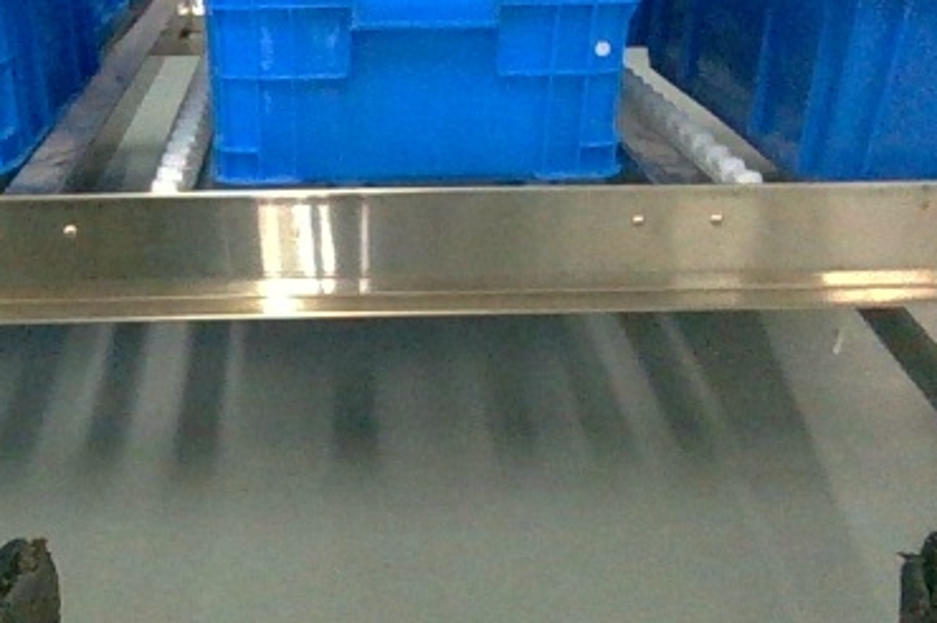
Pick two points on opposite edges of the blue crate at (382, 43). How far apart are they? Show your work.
Real size ≈ 29.9 cm
Opposite edges: (210, 47), (620, 39)
Apparent size = √((620 - 210)² + (47 - 39)²) = 410 px
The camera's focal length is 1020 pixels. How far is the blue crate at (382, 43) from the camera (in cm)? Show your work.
Depth = focal length × real size / apparent size = 1020 × 29.9 / 410 = 74.4 cm
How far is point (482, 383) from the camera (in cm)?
125.0
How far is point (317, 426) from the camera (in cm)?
116.3
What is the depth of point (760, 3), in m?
0.84
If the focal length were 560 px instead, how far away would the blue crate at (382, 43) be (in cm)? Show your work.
Depth = focal length × real size / apparent size = 560 × 29.9 / 410 = 40.8 cm
